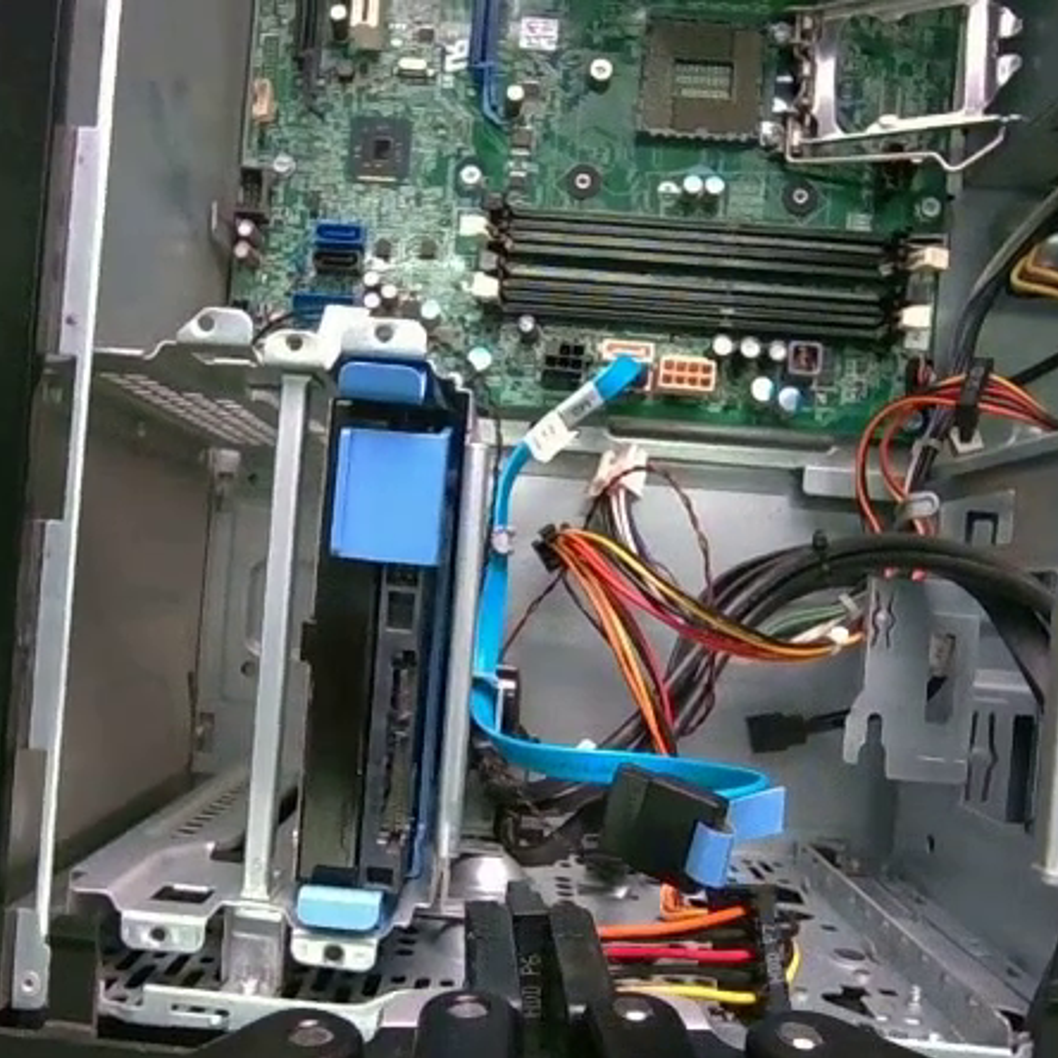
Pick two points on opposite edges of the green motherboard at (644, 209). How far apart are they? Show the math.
True size ≈ 24.1 cm
Edges: (241, 189), (943, 224)
Size in pixels = √((943 - 241)² + (224 - 189)²) = 703 px
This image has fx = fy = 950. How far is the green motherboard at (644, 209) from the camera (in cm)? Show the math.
Depth = focal length × true size / size in pixels = 950 × 24.1 / 703 = 32.6 cm
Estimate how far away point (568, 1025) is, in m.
0.113
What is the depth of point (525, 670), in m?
0.337
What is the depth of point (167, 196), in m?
0.274
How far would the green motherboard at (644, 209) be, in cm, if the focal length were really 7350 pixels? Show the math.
Depth = focal length × true size / size in pixels = 7350 × 24.1 / 703 = 252.0 cm
